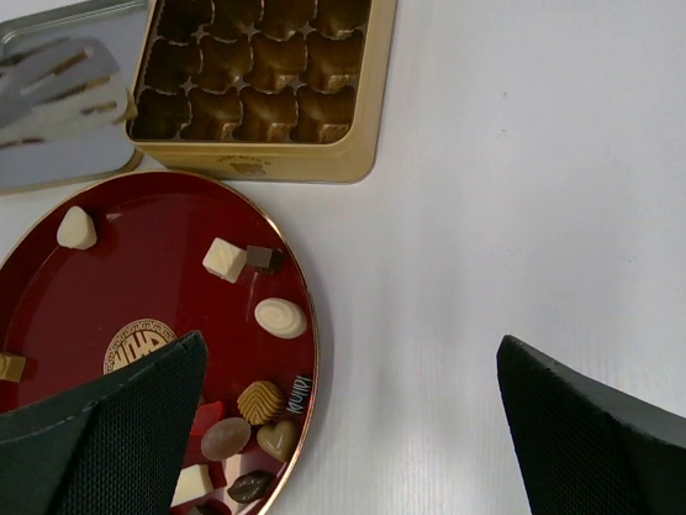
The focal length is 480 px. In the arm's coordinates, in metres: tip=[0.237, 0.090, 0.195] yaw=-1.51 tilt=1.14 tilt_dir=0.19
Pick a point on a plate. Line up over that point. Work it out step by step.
Plate: pixel (67, 309)
Where the gripper would land: (426, 380)
Error right in the picture ≈ -0.295 m
Error up in the picture ≈ 0.058 m
Picture right, in the arm's axes = (cos(yaw), sin(yaw)) = (cos(-1.51), sin(-1.51)) = (0.061, -0.998)
Picture up, in the arm's axes = (-sin(yaw), cos(yaw)) = (0.998, 0.061)
Move = error right * picture right + error up * picture up = -0.295 * (0.061, -0.998) + 0.058 * (0.998, 0.061) = (0.040, 0.298) m
Target = tip + move = (0.237, 0.090) + (0.040, 0.298) = (0.277, 0.388) m
Length of the move = sqrt(0.040^2 + 0.298^2) = 0.301 m
Lined up before moving (within 0.02 m)? 0.301 >= 0.02, so no
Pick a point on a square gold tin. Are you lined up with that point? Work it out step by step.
Square gold tin: pixel (262, 83)
Where the gripper would land: (426, 380)
Error right in the picture ≈ -0.118 m
Error up in the picture ≈ 0.226 m
Picture right, in the arm's axes = (cos(yaw), sin(yaw)) = (cos(-1.51), sin(-1.51)) = (0.061, -0.998)
Picture up, in the arm's axes = (-sin(yaw), cos(yaw)) = (0.998, 0.061)
Move = error right * picture right + error up * picture up = -0.118 * (0.061, -0.998) + 0.226 * (0.998, 0.061) = (0.218, 0.132) m
Target = tip + move = (0.237, 0.090) + (0.218, 0.132) = (0.455, 0.222) m
Length of the move = sqrt(0.218^2 + 0.132^2) = 0.255 m
Lined up (within 0.02 m)? 0.255 >= 0.02, so no
